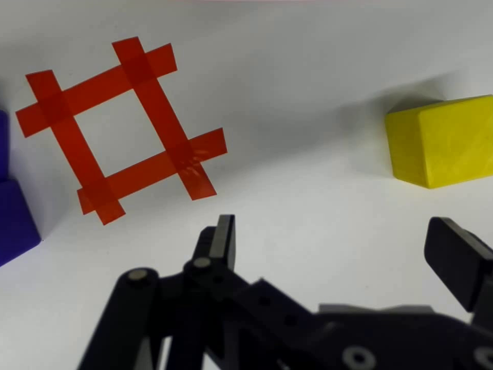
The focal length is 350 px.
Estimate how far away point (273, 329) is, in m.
0.08
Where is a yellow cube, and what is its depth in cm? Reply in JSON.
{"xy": [442, 134], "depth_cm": 21.4}
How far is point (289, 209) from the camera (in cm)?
26.7
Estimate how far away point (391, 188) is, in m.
0.27
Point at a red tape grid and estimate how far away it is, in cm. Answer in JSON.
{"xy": [144, 66], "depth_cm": 24.5}
